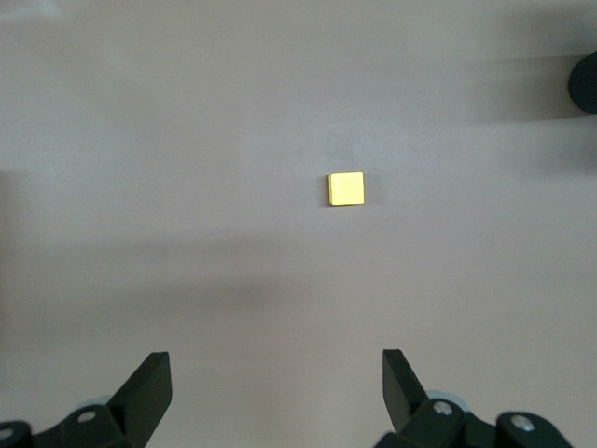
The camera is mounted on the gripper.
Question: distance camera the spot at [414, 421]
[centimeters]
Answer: It's roughly 10.2 centimeters from the lens.

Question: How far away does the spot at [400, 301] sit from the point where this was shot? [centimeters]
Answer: Around 61.3 centimeters.

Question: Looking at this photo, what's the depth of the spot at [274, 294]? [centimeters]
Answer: Maybe 61.4 centimeters.

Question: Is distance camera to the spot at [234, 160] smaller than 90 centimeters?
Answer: yes

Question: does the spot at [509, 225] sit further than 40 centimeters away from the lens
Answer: yes

